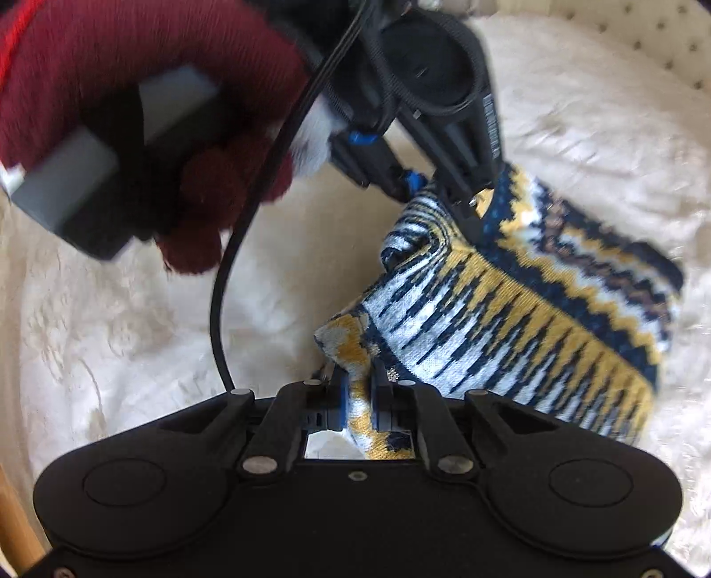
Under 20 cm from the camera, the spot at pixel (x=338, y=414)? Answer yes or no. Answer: yes
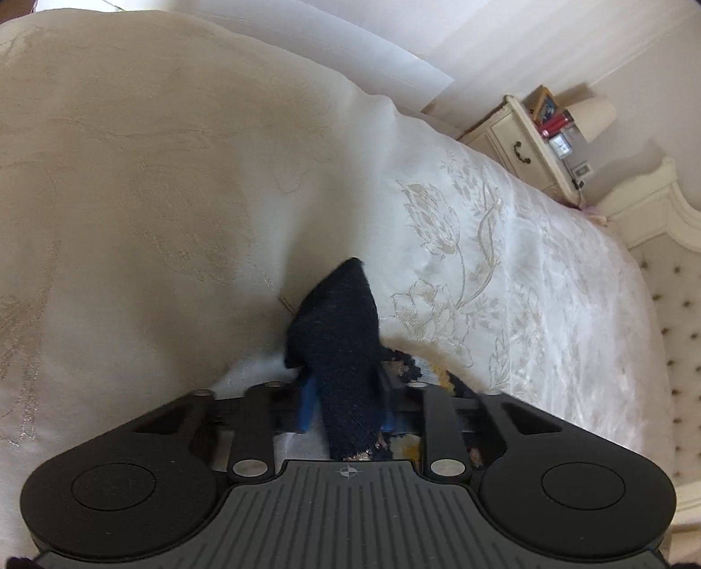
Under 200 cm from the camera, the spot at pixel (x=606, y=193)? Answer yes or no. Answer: yes
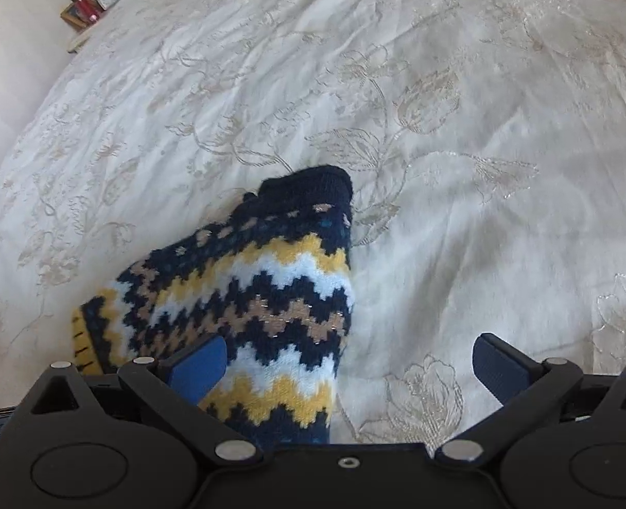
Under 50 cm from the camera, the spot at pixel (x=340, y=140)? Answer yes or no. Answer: yes
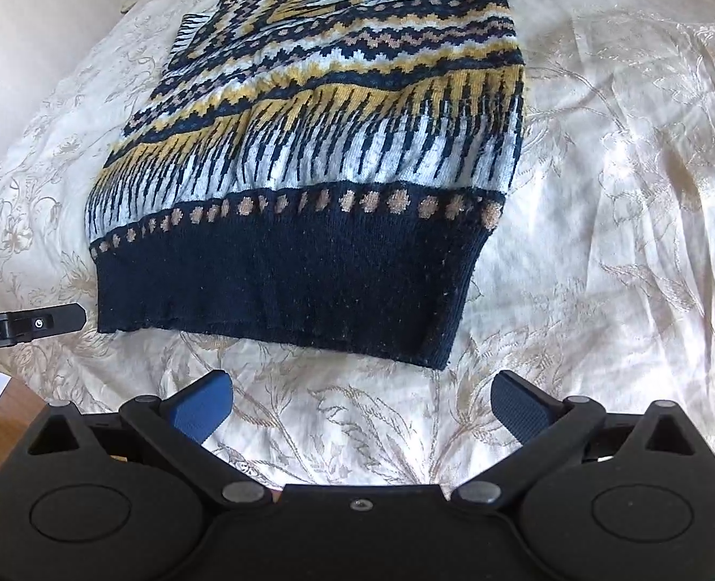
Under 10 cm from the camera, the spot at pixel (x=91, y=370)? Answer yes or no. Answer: no
